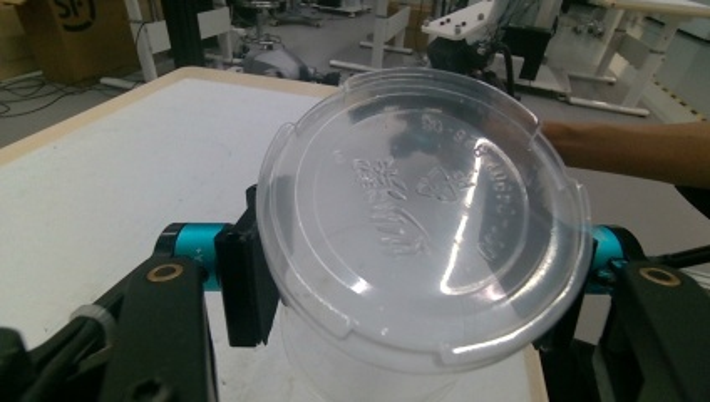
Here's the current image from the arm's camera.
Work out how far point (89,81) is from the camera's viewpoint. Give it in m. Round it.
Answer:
It's roughly 2.09 m from the lens.
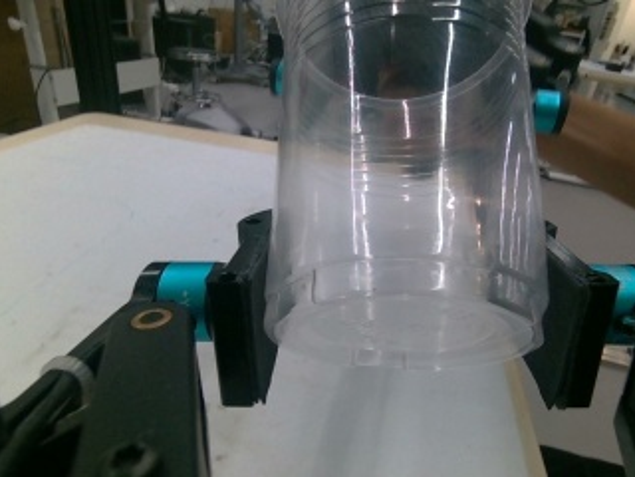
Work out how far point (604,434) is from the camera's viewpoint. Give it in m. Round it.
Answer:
It's roughly 1.02 m from the lens.
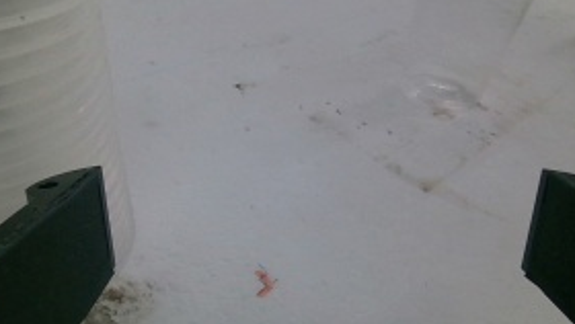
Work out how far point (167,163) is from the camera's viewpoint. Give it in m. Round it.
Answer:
It's roughly 0.19 m from the lens.
